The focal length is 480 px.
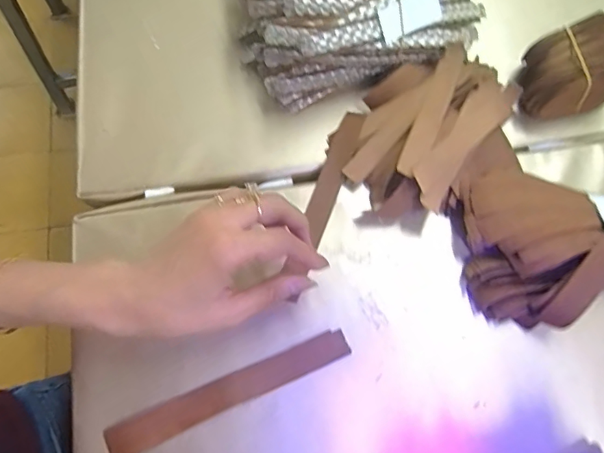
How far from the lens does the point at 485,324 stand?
0.35 metres

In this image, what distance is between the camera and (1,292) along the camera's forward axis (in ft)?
0.97

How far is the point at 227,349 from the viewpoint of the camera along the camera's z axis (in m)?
0.35

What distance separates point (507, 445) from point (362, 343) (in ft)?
0.38

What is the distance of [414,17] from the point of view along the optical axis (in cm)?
36.8

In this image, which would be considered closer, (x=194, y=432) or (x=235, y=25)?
(x=194, y=432)

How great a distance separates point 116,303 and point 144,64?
9.19 inches

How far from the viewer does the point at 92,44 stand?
427 millimetres

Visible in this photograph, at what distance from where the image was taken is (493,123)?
1.200ft

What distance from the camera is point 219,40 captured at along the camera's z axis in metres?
0.44

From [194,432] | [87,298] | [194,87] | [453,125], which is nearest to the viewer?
[87,298]

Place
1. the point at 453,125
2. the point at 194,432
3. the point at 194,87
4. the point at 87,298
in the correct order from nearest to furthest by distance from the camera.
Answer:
the point at 87,298, the point at 194,432, the point at 453,125, the point at 194,87

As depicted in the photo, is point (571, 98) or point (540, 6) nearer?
point (571, 98)

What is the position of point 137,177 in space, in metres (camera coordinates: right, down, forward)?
(-0.132, -0.039, 0.387)

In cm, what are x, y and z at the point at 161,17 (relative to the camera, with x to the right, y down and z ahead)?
(-12.8, -19.1, 44.0)

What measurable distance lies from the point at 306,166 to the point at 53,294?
0.21 m

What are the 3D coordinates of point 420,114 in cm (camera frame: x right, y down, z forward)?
(9.1, -8.6, 36.8)

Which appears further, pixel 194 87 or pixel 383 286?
pixel 194 87

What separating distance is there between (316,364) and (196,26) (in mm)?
317

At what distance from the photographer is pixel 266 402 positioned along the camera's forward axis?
335 mm

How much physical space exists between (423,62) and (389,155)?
92 millimetres

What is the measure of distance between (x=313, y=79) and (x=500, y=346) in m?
0.25

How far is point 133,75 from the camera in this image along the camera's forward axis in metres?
0.42
